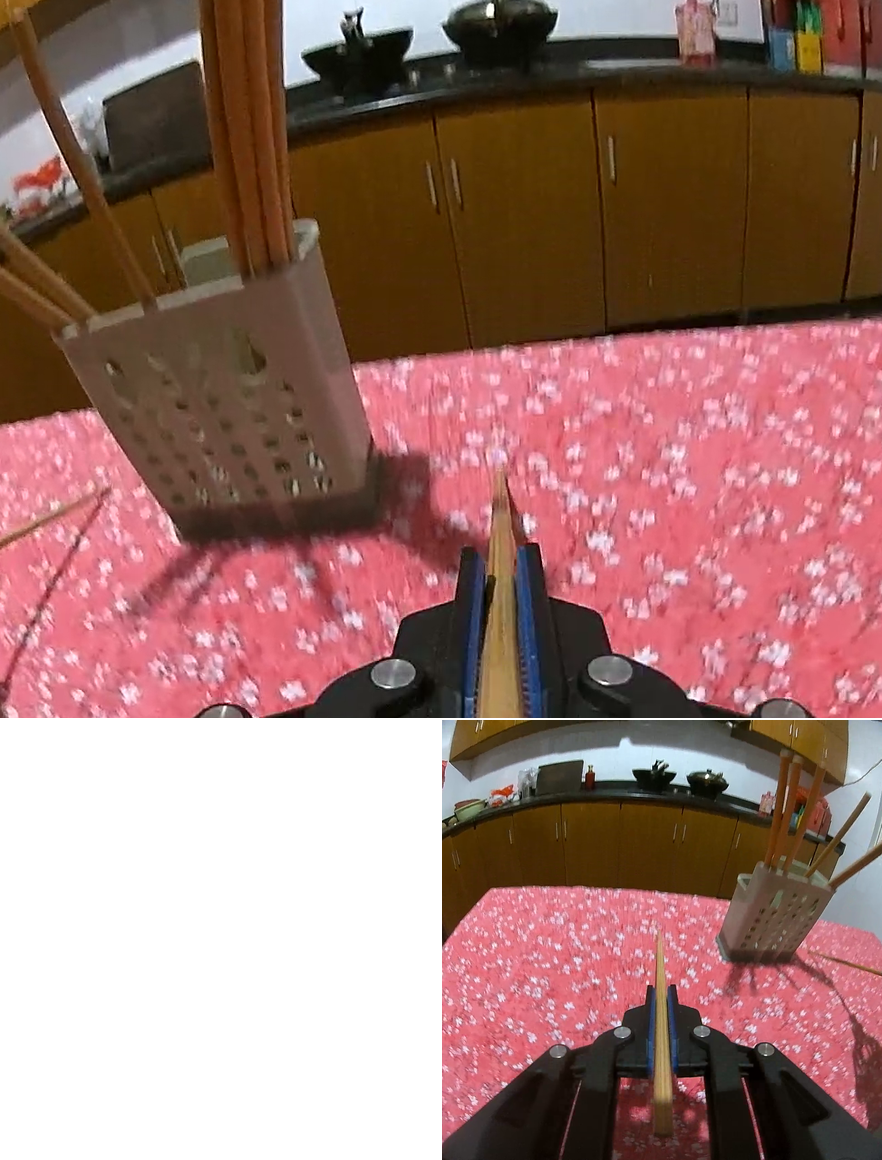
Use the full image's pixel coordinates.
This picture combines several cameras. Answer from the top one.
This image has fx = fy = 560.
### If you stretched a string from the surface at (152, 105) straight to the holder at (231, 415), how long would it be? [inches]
About 75.4 inches.

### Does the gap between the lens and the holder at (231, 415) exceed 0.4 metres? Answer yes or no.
No.

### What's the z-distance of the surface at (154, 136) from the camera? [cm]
About 168.1 centimetres.

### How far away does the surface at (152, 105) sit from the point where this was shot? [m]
About 1.638 metres.

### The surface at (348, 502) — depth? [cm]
About 27.4 centimetres.

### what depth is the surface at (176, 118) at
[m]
About 1.667 metres.

